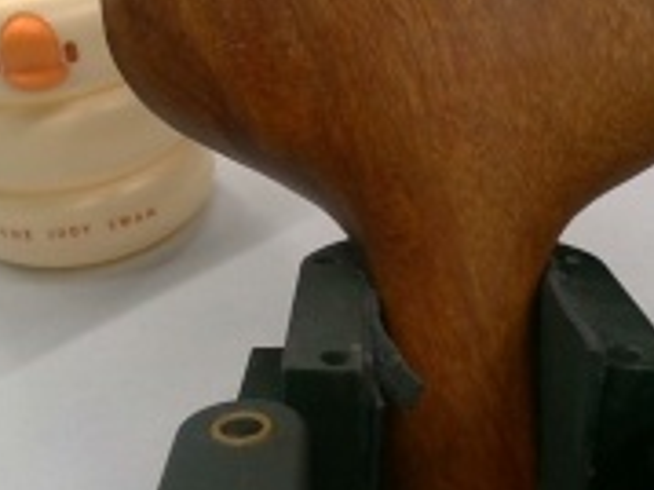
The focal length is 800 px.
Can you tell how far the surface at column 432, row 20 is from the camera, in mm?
~77 millimeters
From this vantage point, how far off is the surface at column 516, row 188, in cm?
~8 centimeters
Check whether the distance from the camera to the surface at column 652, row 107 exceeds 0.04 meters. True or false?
true
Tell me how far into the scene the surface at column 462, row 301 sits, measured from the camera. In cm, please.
~8 centimeters
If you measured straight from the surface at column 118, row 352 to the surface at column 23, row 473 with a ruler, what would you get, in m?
~0.05 meters
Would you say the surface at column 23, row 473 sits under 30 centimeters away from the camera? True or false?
true
